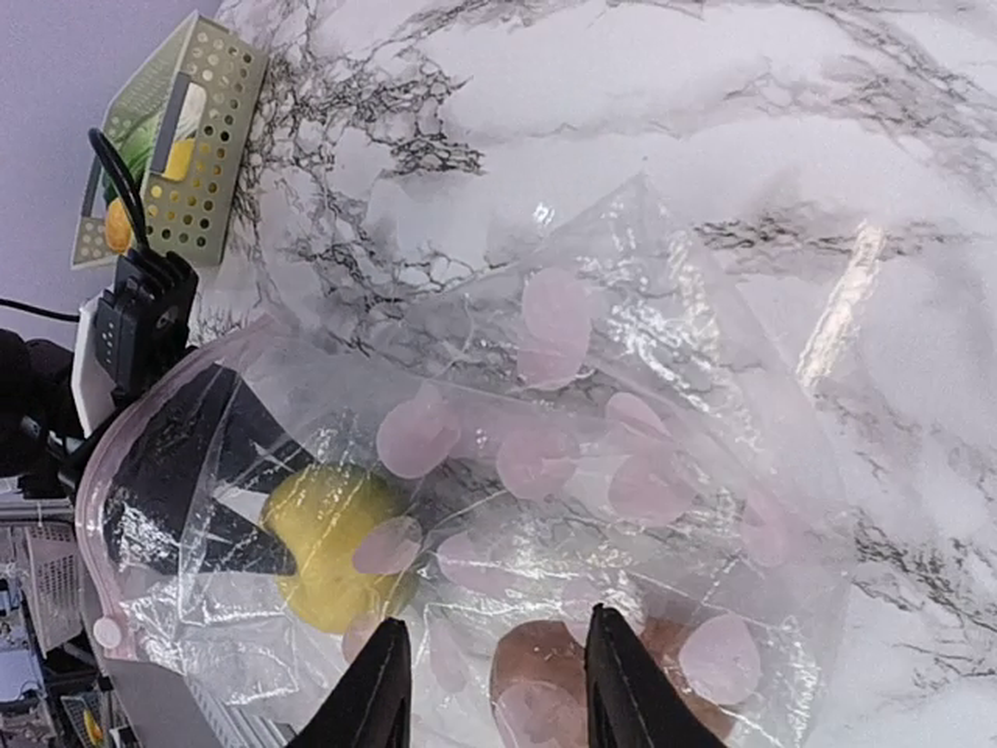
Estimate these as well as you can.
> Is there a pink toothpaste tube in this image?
no
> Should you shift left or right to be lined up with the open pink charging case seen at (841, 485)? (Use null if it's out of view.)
null
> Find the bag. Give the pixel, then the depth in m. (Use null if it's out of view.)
(623, 388), 0.19m
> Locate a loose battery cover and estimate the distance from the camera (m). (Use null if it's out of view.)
null
